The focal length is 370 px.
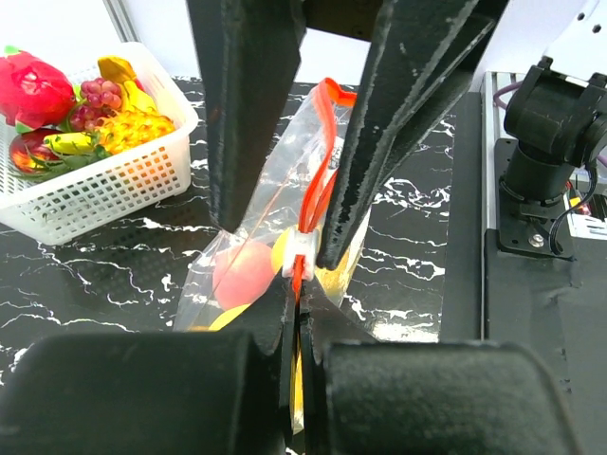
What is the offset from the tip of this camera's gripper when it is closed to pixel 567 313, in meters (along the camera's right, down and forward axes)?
(0.244, 0.057, 0.188)

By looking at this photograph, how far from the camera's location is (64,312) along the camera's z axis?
0.392m

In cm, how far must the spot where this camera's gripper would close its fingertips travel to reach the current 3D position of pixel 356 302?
23.1

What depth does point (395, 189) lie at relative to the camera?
1.550 feet

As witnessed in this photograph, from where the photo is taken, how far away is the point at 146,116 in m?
0.448

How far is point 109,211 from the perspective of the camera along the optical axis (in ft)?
1.489

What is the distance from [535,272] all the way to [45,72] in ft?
2.058

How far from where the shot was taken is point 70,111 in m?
0.510

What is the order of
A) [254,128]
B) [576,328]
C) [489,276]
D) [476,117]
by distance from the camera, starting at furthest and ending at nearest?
[476,117], [489,276], [576,328], [254,128]

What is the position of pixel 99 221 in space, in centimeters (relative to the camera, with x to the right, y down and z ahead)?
(-25.6, -1.2, 45.7)

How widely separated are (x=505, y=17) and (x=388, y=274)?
491 millimetres

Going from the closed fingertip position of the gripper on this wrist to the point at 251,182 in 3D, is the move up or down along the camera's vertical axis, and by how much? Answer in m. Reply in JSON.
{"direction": "up", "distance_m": 0.034}

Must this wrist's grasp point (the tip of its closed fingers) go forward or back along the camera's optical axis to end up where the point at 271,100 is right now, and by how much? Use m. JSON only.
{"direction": "back", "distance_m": 0.041}

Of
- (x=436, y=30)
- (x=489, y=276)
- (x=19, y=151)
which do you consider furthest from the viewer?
(x=19, y=151)

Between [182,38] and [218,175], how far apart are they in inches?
31.23

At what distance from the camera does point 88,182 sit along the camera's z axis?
1.315 ft

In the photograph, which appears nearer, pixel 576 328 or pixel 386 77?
pixel 386 77

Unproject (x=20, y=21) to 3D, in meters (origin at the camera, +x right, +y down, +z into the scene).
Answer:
(-0.464, -0.342, 0.599)

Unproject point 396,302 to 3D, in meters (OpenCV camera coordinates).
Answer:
(0.091, 0.071, 0.364)

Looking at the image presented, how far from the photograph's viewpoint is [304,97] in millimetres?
648

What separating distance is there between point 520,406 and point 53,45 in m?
0.856

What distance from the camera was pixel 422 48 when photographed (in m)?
0.072

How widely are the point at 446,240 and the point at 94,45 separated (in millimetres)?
765

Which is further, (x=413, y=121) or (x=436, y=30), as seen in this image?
(x=413, y=121)

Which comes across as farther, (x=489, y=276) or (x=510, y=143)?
(x=510, y=143)

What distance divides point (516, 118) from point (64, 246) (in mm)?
534

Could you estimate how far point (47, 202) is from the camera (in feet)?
1.291
